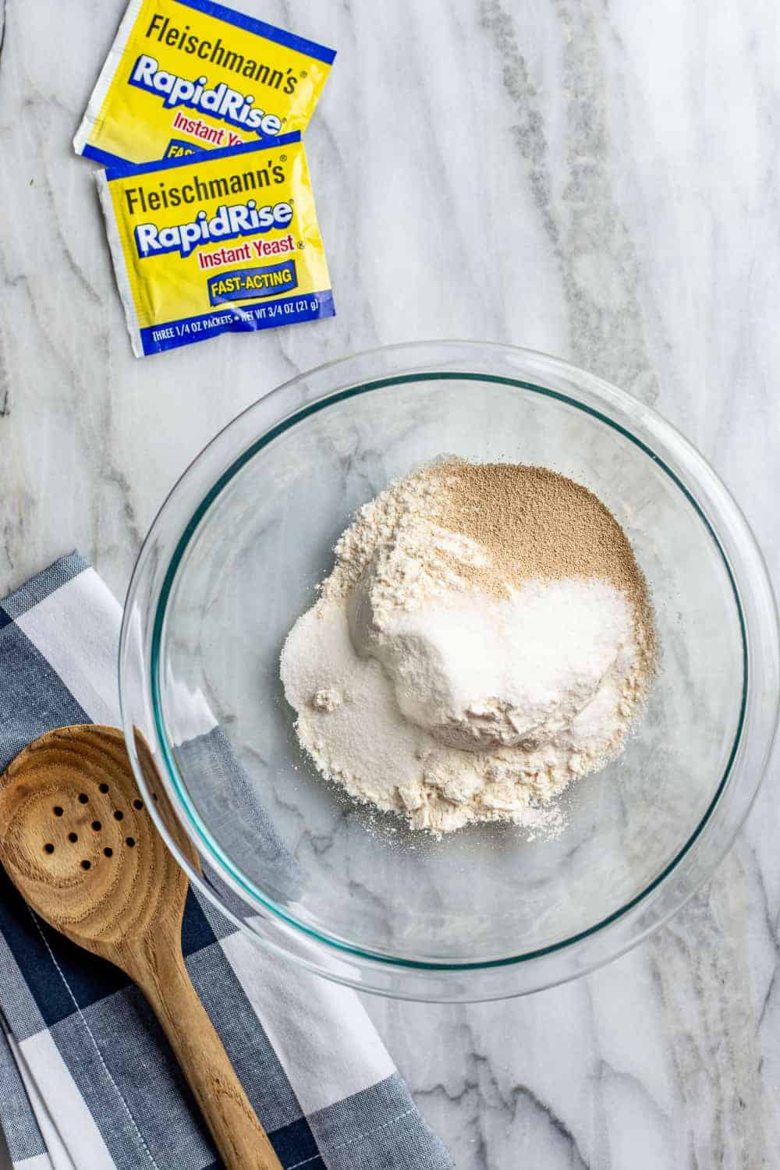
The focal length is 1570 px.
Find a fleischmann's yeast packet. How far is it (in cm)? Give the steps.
Position in the image: (217, 245)
Edge pixels: (114, 261), (317, 226)
Size in pixels = sqrt((317 - 114)^2 + (261 - 226)^2) = 206 px
Real size: about 8.3 cm
Distance = focal length * real size / size in pixels = 1570 * 8.3 / 206 = 63.3 cm
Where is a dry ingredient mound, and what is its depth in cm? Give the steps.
Position in the image: (473, 647)
Edge pixels: (355, 795), (593, 496)
Size in pixels = sqrt((593 - 355)^2 + (795 - 496)^2) = 382 px
Real size: about 14.1 cm
Distance = focal length * real size / size in pixels = 1570 * 14.1 / 382 = 58.0 cm
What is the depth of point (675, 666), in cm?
59.6
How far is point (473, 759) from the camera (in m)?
0.579
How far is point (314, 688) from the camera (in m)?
0.591
